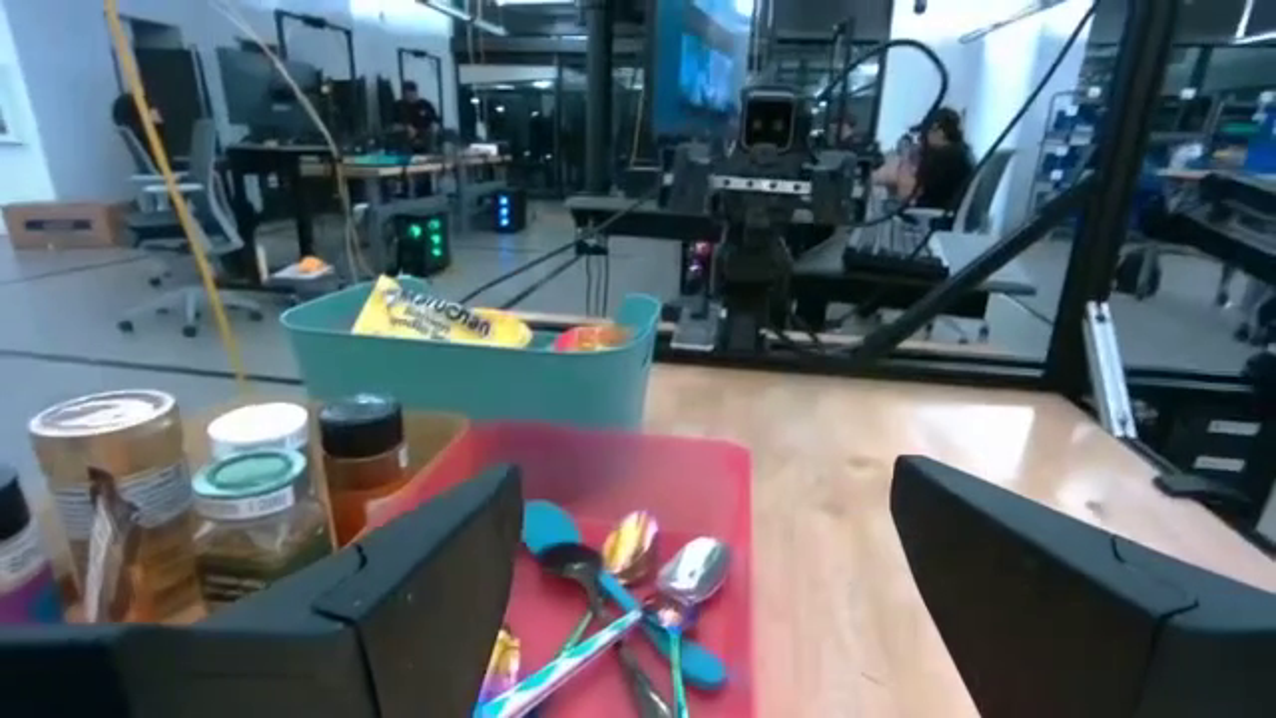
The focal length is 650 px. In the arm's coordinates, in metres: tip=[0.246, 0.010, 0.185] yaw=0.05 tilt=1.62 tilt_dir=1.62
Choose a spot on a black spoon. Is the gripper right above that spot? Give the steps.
Black spoon: pixel (569, 559)
Going straight down, the gripper lands: below the picture
Offset right in the picture: about -0.048 m
Offset up in the picture: about 0.227 m
Picture right, in the arm's axes = (cos(yaw), sin(yaw)) = (cos(0.05), sin(0.05)) = (0.999, 0.050)
Picture up, in the arm's axes = (-sin(yaw), cos(yaw)) = (-0.050, 0.999)
Move = offset right * picture right + offset up * picture up = -0.048 * (0.999, 0.050) + 0.227 * (-0.050, 0.999) = (-0.059, 0.224) m
Target = tip + move = (0.246, 0.010) + (-0.059, 0.224) = (0.187, 0.234) m
Distance to move = sqrt((-0.059)^2 + 0.224^2) = 0.232 m
Lined up (within 0.02 m)? 0.232 >= 0.02, so no
